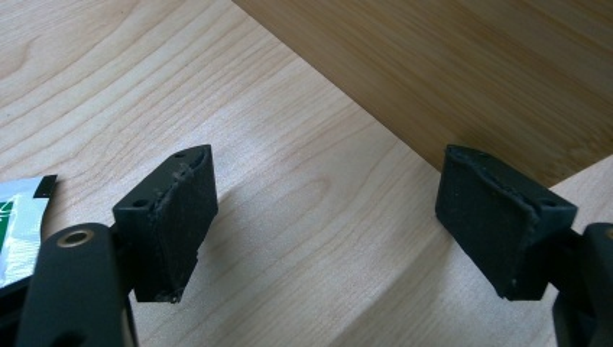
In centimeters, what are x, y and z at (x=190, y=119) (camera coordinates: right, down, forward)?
(-4.3, -2.0, 11.6)

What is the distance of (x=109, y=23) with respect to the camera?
0.448ft

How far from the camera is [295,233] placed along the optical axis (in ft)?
0.324

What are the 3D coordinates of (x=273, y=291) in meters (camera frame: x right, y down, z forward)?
(-0.010, 0.034, 0.092)

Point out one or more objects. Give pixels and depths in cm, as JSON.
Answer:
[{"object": "box wall", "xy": [469, 74], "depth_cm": 7.7}]

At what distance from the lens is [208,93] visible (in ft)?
0.397

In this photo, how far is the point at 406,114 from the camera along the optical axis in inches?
4.05

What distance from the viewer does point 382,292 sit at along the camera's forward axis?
9.2 cm

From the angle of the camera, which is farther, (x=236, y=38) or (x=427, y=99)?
(x=236, y=38)

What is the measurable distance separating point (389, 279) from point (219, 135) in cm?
7.5

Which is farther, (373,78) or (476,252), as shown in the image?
(373,78)

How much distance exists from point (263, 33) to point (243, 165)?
6.3 centimetres

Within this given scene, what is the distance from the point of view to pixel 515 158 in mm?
78

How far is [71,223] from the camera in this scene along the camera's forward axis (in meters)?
0.100

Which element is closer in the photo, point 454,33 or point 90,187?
point 454,33

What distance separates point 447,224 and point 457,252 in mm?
15

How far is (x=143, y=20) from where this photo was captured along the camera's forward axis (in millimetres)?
137

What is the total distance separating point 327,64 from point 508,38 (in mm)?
65
